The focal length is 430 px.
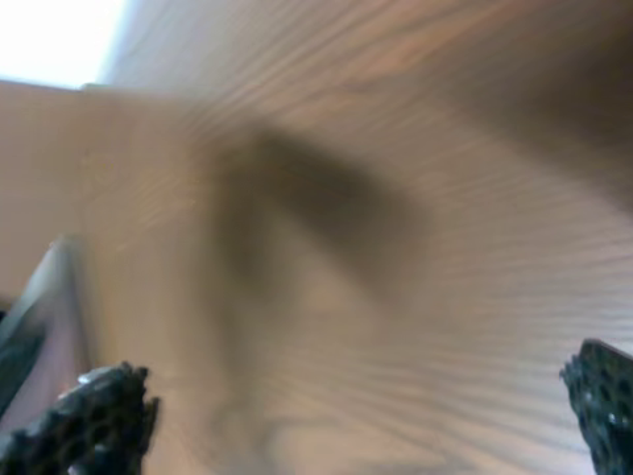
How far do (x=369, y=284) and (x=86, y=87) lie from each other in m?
0.839

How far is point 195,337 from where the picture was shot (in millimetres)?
448

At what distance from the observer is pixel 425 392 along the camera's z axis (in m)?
0.195

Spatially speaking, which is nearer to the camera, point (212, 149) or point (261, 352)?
point (261, 352)

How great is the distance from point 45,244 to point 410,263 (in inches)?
30.17

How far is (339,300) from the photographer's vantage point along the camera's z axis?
0.244 m

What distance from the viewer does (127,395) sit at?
93mm

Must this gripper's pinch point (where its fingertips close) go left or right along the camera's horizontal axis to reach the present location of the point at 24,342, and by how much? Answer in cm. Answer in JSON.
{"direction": "left", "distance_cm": 14.0}

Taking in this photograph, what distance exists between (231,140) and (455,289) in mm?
233

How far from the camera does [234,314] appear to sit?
36.4 centimetres

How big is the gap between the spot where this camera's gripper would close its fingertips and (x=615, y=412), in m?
0.052

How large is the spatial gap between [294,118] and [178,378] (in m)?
0.362

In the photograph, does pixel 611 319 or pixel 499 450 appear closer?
pixel 611 319

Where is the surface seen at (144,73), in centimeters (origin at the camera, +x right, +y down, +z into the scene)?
(-21.2, -20.4, 54.2)

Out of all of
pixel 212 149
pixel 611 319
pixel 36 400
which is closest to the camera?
pixel 611 319

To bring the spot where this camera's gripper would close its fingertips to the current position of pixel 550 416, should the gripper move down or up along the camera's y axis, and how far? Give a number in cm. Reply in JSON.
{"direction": "down", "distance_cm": 2.9}

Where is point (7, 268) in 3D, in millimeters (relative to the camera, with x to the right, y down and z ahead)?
(-506, 51, 731)

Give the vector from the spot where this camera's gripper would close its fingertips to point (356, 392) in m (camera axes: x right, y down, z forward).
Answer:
(0.017, 0.052, 0.142)

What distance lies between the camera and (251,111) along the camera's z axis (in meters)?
0.316

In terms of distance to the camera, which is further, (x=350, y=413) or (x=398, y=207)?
(x=350, y=413)

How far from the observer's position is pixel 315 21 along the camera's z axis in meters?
0.245

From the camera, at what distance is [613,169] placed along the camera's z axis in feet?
0.411

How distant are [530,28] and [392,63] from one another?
2.68 inches

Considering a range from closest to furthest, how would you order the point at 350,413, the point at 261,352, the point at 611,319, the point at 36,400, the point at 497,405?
1. the point at 611,319
2. the point at 497,405
3. the point at 36,400
4. the point at 350,413
5. the point at 261,352

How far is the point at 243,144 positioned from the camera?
1.082 ft

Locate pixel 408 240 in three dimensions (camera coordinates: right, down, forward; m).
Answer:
(0.043, 0.002, 0.199)

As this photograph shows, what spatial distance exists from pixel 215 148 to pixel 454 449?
11.62 inches
